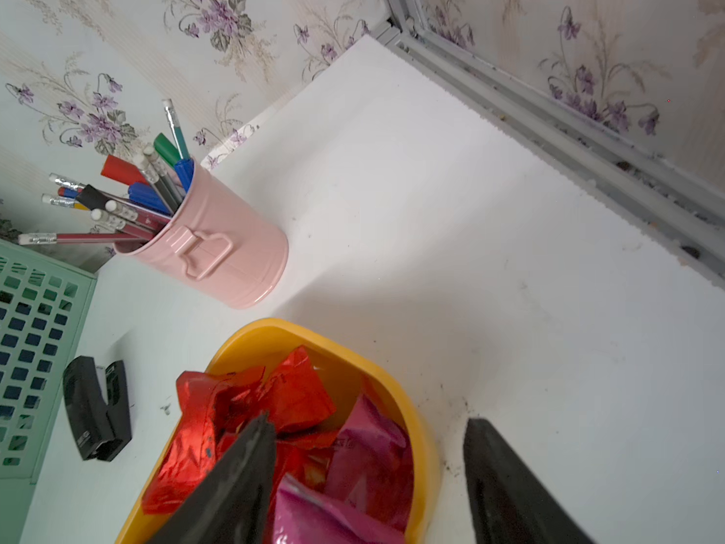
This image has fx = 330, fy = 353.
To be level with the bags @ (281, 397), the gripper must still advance 8.4 cm.
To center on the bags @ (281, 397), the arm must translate left.
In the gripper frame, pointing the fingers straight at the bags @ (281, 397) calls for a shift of 5.2 cm left and 8.3 cm down.
